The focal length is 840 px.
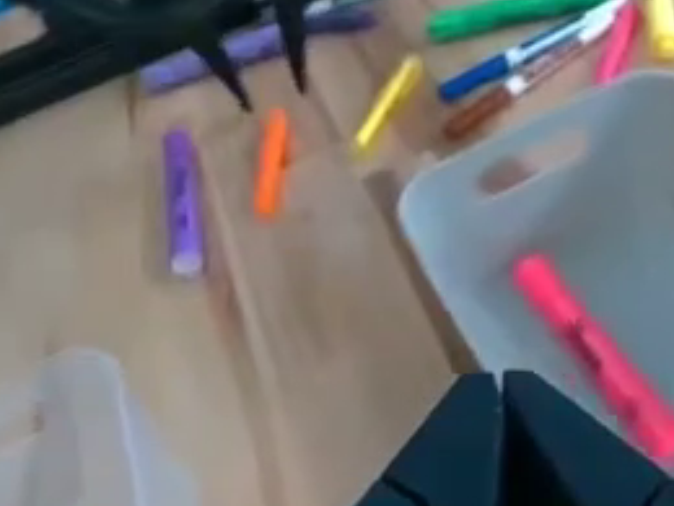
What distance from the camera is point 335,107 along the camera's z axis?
0.55 metres

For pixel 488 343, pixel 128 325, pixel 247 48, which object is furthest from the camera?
pixel 247 48

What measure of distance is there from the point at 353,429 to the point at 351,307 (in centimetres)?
7.3

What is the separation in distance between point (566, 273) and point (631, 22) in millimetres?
208

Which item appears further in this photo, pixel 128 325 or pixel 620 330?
pixel 128 325

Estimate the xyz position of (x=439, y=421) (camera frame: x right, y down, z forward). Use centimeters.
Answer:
(1.1, 1.8, 8.8)

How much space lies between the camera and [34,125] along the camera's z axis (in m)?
0.65

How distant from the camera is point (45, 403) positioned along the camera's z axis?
36.0 centimetres

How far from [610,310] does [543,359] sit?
0.04 meters

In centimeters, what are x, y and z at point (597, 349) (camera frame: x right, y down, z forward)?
(11.1, 4.1, 34.5)

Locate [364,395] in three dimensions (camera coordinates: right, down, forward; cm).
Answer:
(1.4, 6.7, 39.3)

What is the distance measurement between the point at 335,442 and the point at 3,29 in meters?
0.55

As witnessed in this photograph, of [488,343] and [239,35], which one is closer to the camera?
[488,343]

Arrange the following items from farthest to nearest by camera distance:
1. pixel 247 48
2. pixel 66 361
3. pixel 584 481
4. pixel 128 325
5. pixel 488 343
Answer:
pixel 247 48
pixel 128 325
pixel 488 343
pixel 66 361
pixel 584 481

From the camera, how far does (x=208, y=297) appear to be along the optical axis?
470 mm

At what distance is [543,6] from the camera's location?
21.46 inches

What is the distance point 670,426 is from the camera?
31.1 centimetres

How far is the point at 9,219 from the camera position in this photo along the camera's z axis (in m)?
0.58

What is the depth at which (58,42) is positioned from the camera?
689mm

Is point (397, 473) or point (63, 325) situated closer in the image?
point (397, 473)

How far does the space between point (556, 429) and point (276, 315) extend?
0.37 m

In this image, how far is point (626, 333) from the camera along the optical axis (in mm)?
366

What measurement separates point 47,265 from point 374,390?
24.4cm
